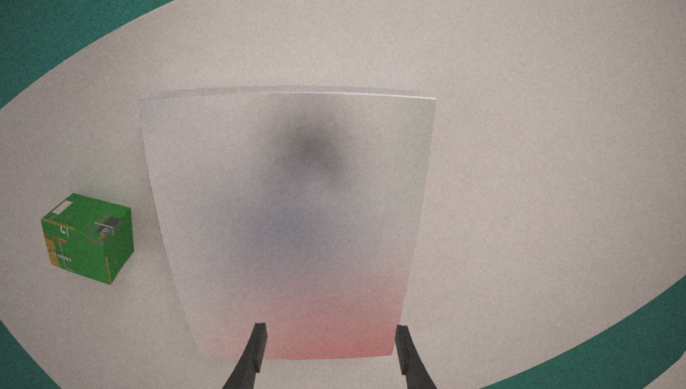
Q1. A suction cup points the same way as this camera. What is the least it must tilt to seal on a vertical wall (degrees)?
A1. about 65 deg

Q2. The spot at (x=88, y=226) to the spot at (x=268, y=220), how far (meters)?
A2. about 0.14 m

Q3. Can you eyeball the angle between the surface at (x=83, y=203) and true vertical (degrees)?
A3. about 0 deg

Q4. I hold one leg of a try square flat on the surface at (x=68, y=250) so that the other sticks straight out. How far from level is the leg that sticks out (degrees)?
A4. about 90 deg

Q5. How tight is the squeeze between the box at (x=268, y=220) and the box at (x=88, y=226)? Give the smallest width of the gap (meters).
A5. about 0.04 m

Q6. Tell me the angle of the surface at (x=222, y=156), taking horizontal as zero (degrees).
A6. about 0 deg

